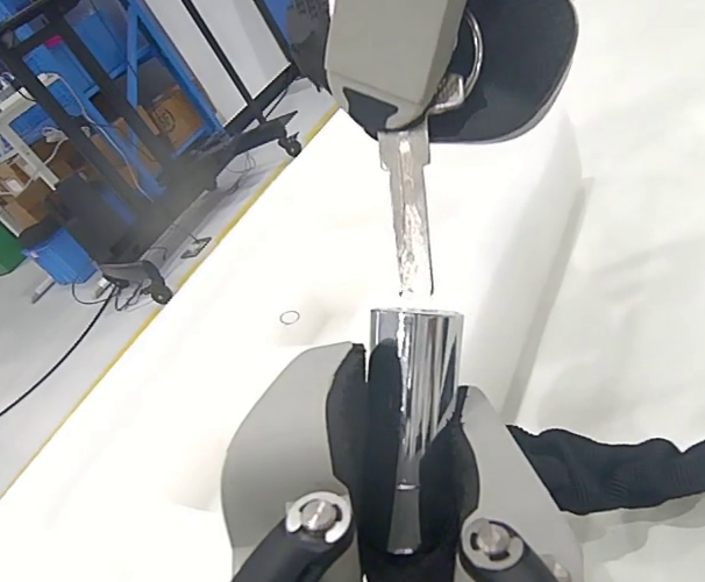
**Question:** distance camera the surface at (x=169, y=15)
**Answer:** The surface at (x=169, y=15) sits about 320.9 centimeters away.

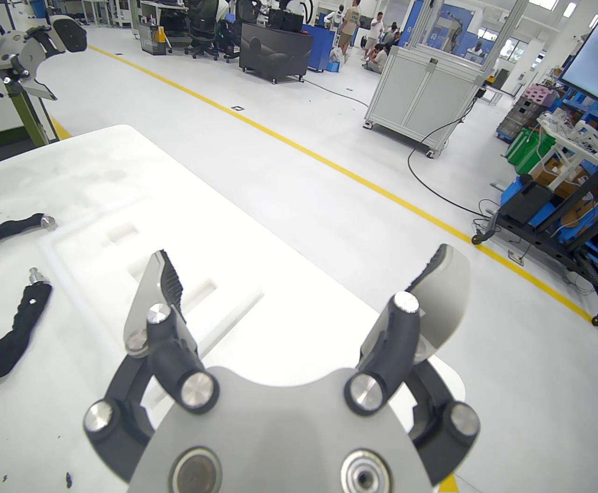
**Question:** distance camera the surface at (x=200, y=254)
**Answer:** The surface at (x=200, y=254) sits about 35.9 centimeters away.

